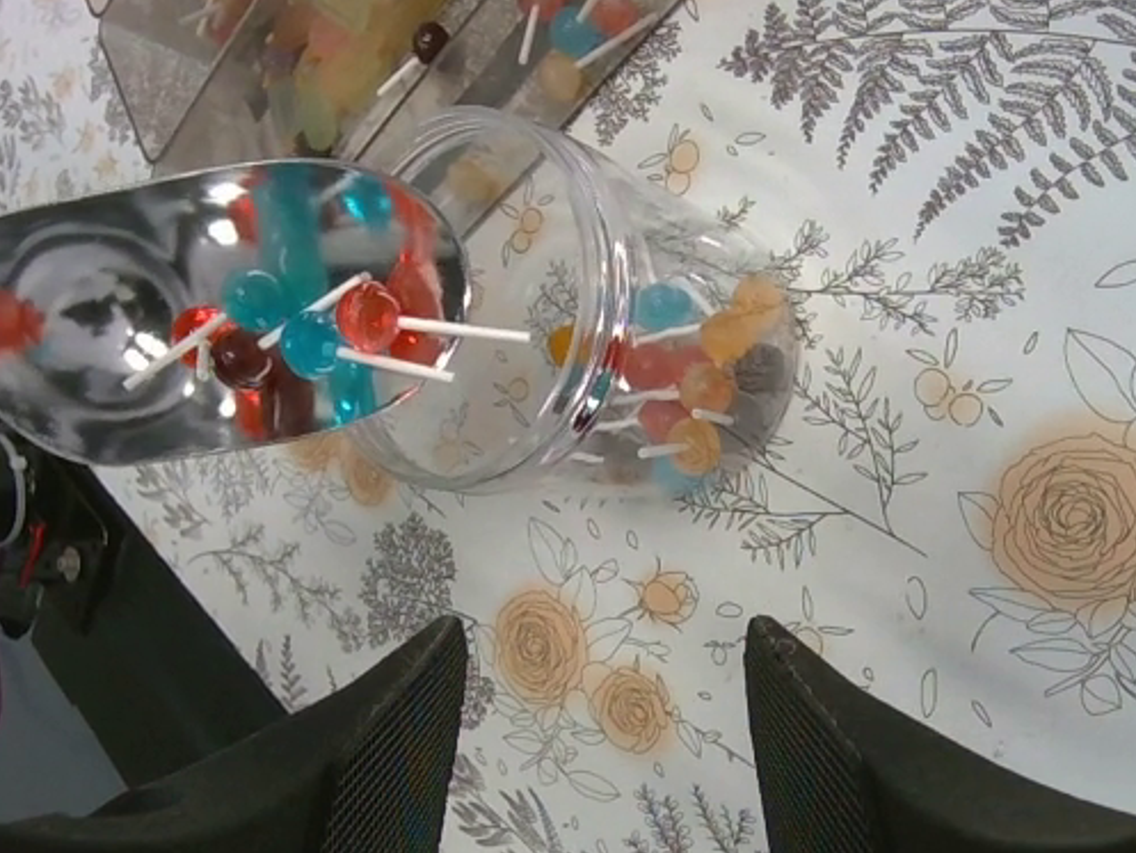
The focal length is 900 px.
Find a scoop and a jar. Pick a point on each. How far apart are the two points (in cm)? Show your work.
Scoop: at (65, 293), depth ≈ 19.5 cm
Jar: at (648, 383), depth ≈ 25.3 cm
Gap across the image ≈ 13.1 cm
Depth gap = 25.3 - 19.5 = 5.8 cm
Total distance = √(gap across the image² + depth gap²) = √(13.1² + 5.8²) = 14.3 cm
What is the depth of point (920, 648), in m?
0.23
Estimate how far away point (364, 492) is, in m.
0.36
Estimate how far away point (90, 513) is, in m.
0.48
